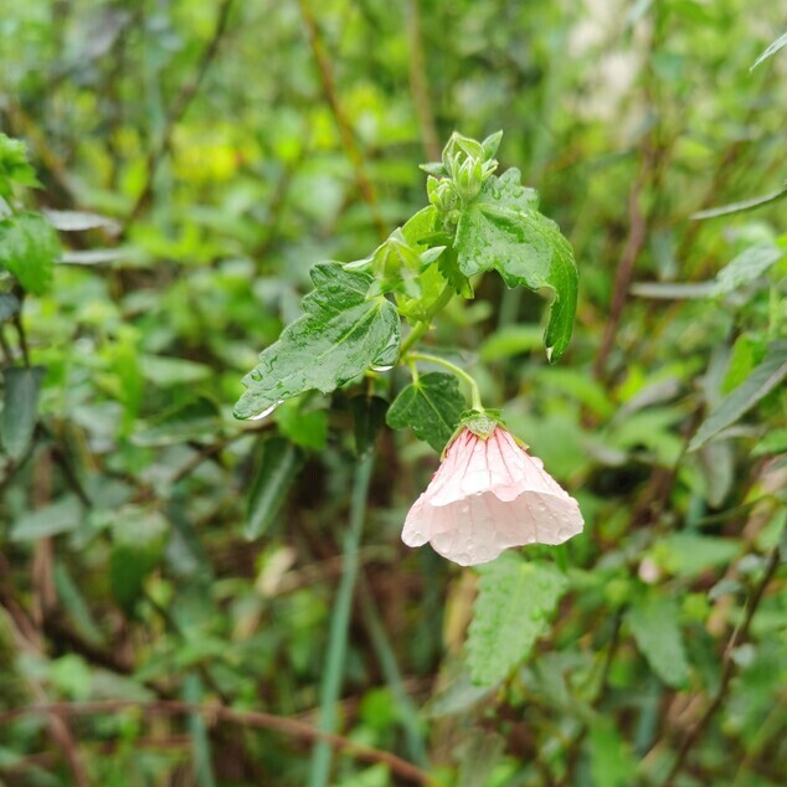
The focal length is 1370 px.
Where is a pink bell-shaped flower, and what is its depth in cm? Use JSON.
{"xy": [489, 500], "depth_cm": 33.2}
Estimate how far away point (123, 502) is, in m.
0.46
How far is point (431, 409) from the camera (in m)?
0.33
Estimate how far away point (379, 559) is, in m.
0.62
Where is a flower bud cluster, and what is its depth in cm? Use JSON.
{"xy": [461, 173], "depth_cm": 30.1}
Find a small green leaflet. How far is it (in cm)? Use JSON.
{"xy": [520, 248], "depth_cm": 29.6}
